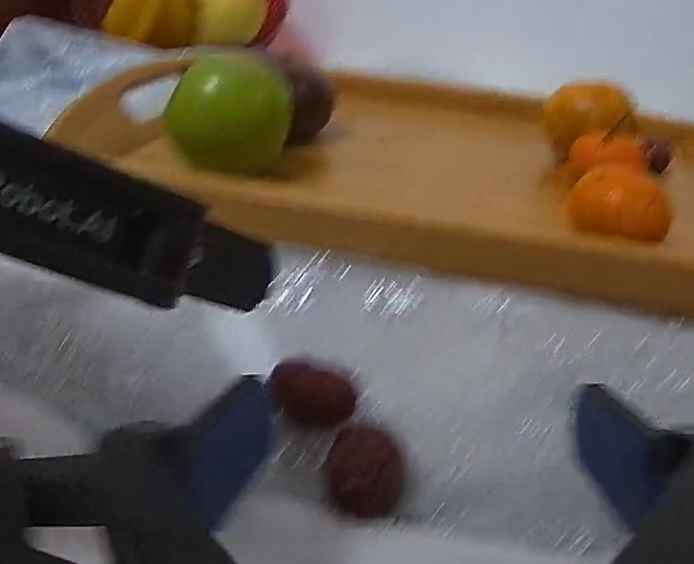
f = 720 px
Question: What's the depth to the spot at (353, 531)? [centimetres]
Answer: Approximately 16.6 cm.

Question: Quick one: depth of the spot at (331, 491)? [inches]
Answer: About 6.8 in.

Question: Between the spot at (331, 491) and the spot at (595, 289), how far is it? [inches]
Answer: ~5.2 in

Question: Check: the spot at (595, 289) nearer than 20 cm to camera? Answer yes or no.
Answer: no

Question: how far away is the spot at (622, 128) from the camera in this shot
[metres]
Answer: The camera is 0.358 m from the spot at (622, 128).

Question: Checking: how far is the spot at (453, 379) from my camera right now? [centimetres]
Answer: Roughly 22.5 cm from the viewpoint.

